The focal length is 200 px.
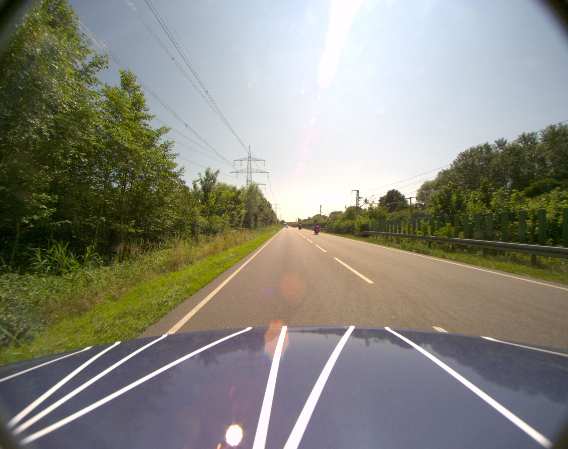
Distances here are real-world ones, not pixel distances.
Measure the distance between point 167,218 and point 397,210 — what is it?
7474 centimetres

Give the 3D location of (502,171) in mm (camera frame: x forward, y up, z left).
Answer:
(38368, 10580, -41797)

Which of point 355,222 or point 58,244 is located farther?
point 355,222

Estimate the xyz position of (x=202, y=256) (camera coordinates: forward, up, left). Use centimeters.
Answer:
(978, -146, 405)

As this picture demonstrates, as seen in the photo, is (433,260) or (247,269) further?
(433,260)

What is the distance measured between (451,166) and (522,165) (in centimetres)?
1419

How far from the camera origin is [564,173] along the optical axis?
29719 millimetres

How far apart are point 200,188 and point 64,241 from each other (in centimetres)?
1429

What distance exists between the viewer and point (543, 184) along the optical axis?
29552 millimetres

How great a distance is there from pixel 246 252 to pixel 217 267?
14.0ft

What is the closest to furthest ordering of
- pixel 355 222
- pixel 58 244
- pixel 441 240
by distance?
pixel 58 244
pixel 441 240
pixel 355 222

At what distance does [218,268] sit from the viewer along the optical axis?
7279 mm

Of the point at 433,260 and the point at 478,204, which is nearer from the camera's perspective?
the point at 433,260

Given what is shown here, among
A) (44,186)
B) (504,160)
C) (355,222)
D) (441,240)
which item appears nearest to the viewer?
(44,186)

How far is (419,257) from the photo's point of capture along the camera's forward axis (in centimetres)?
954

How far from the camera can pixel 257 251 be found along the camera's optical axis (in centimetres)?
1302

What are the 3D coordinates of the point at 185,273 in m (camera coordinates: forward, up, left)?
(7.23, -1.71, 3.59)

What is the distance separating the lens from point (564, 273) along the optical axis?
6121mm

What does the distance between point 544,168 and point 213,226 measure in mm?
51612

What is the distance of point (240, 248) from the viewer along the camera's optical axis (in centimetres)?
1494

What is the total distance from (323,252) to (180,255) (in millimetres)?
7747

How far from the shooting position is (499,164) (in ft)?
119

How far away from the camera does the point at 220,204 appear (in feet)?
71.2
